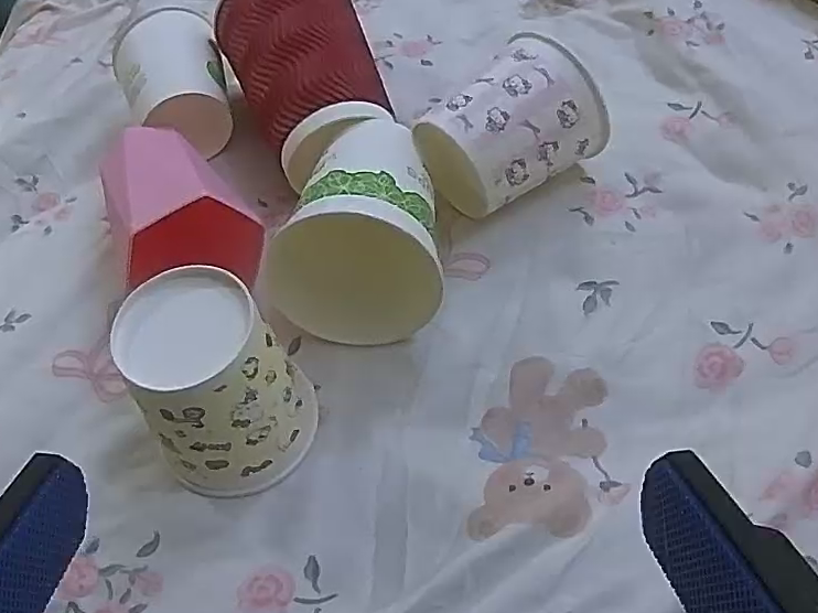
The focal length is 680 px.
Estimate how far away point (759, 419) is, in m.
0.225
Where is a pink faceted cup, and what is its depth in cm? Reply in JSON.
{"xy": [182, 217], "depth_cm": 27.6}
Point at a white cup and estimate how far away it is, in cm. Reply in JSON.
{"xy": [171, 68], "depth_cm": 35.5}
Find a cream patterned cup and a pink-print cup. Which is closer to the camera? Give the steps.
Cream patterned cup: at (215, 388), depth ≈ 21.6 cm
Pink-print cup: at (518, 140), depth ≈ 28.4 cm
Compare the depths: 21.6 < 28.4
Closer: cream patterned cup
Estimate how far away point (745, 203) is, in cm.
29.1
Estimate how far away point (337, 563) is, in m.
0.228
